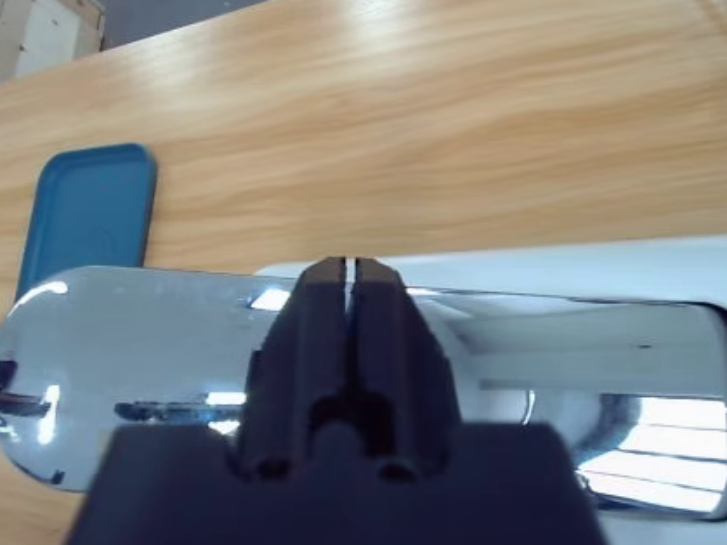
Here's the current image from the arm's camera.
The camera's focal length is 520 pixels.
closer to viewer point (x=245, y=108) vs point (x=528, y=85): point (x=528, y=85)
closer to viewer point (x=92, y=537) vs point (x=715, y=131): point (x=92, y=537)
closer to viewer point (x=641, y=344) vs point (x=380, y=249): point (x=641, y=344)
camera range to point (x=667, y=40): 357 millimetres
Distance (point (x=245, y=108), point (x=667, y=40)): 331 millimetres
